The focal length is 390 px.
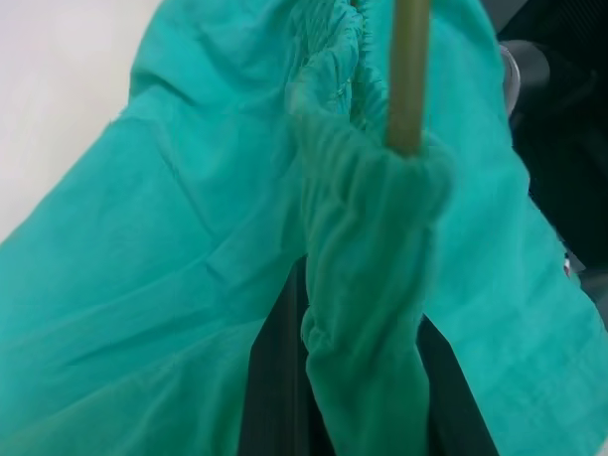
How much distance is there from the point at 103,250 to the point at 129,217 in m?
0.01

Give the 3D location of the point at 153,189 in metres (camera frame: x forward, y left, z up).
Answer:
(0.141, 0.054, 0.014)

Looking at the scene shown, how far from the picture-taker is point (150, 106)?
0.529 ft

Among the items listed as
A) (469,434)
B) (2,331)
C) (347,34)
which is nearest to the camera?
(469,434)

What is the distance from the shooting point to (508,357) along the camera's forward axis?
121 mm

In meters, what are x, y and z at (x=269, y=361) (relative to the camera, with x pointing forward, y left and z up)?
(0.063, 0.005, -0.021)

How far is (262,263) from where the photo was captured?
4.38 inches

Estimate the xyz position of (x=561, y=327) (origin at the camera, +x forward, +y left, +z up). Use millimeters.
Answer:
(128, -85, -33)

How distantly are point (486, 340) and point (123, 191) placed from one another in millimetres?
132

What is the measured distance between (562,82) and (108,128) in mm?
454

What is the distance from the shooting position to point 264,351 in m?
0.06

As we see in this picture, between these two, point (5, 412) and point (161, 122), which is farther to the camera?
point (161, 122)

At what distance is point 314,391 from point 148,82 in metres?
0.16

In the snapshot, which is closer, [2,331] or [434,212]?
[434,212]

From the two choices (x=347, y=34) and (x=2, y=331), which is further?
(x=2, y=331)

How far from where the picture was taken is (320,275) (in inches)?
2.50

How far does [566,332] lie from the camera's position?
0.419 ft

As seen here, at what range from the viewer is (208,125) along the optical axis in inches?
6.22

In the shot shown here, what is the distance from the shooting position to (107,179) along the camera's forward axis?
146 mm

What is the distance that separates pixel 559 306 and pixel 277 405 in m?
0.12

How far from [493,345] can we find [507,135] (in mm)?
77

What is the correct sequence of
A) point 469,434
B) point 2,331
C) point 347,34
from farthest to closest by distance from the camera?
point 2,331 → point 347,34 → point 469,434

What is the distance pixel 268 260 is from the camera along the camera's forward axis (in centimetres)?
11.0
